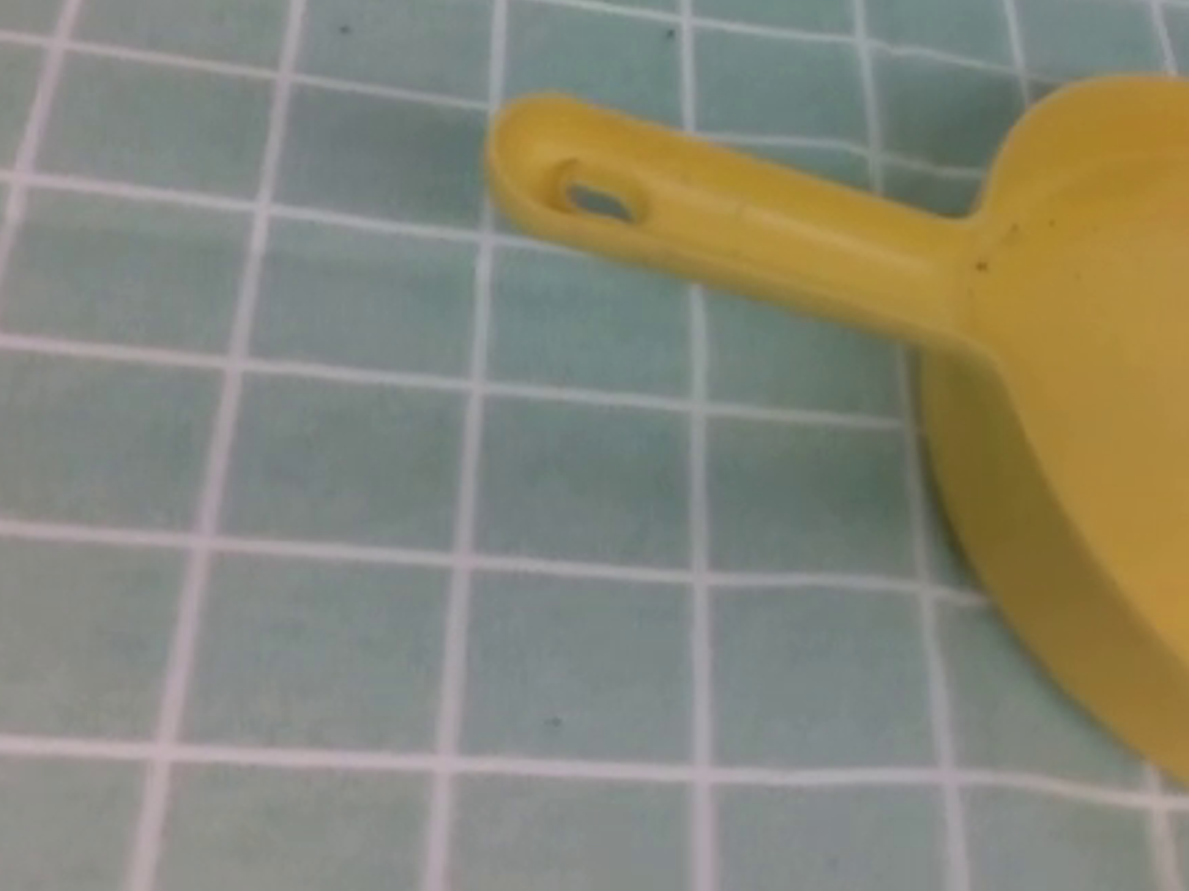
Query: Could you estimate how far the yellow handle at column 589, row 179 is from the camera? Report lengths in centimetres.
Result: 32.7 centimetres.
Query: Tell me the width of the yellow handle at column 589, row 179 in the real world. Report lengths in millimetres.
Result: 28 millimetres.
